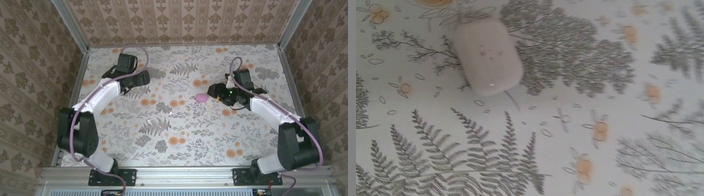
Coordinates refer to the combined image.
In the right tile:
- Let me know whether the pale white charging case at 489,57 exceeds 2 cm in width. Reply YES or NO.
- YES.
